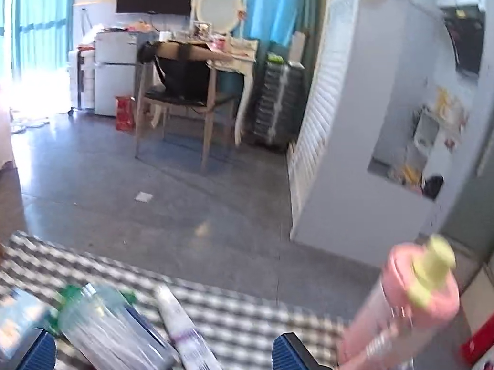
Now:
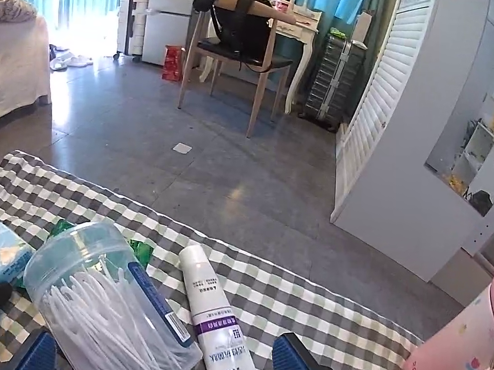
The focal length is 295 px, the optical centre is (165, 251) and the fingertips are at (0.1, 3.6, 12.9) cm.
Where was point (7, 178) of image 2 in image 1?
[18, 256]
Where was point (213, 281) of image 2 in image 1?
[179, 310]
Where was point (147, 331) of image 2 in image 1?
[143, 346]
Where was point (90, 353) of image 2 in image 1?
[110, 363]
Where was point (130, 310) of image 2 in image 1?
[132, 334]
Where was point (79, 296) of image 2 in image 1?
[97, 330]
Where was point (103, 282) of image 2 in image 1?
[110, 320]
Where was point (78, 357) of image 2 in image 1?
[103, 367]
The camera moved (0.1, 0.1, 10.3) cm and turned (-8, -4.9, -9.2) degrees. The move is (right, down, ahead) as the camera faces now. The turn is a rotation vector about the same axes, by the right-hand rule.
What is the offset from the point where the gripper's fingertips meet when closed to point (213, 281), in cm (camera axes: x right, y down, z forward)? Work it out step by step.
Match in image 1: (179, 310)
Lens distortion: small
With the camera's turn undone = (179, 310) rotated by (8, 4.9, 9.2) degrees = (198, 272)
Disparity in x = 198 - 213 = -15 px
Pixels from centre = 198 - 165 = 33 px
Depth = (focal length * move right - pixels from centre * move ahead) / disparity = (295 * 0.1 - 33 * 10.3) / (-15) = (29.5 - 339.9) / (-15) = -310.4 / (-15) = 20.7 cm
Right of the camera = (x - centre x) * depth / focal length = (213 - 165) * 20.7 / 295 = 3.4 cm
Down from the camera = (y - centre y) * depth / focal length = (281 - 251) * 20.7 / 295 = 2.1 cm
Offset = (right, down, depth) - fingertips = (3.4, 2.1, 20.7) - (0.1, 3.6, 12.9) = (3.3, -1.5, 7.8) cm
Would closing now pinch that exact spot? no
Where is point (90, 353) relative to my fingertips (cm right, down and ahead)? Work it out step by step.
Match in image 1: (110, 363)
Lens distortion: small
With the camera's turn undone = (110, 363) rotated by (8, 4.9, 9.2) degrees = (124, 309)
Disparity in y = 309 - 353 = -44 px
Pixels from centre = 309 - 251 = 58 px
Depth = (focal length * move down - pixels from centre * move ahead) / disparity = (295 * 0.1 - 58 * 10.3) / (-44) = (29.5 - 597.4) / (-44) = -567.9 / (-44) = 12.9 cm
Right of the camera ~ -3.5 cm
Down from the camera ~ 4.8 cm
Offset = (right, down, depth) - fingertips = (-3.5, 4.8, 12.9) - (0.1, 3.6, 12.9) = (-3.6, 1.2, 0.0) cm
Would closing now pinch that exact spot? maybe
